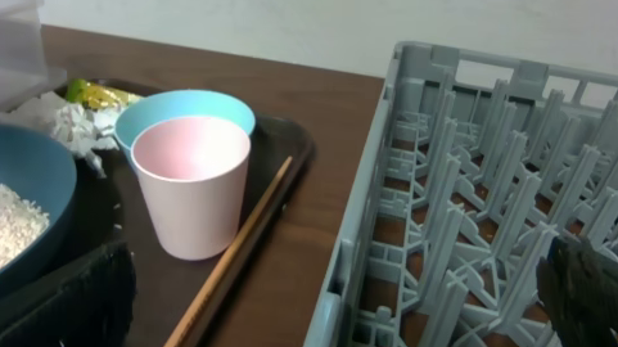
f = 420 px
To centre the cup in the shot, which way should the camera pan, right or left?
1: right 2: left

2

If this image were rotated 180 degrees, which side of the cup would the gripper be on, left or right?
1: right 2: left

2

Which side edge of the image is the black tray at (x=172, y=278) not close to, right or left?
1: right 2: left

1

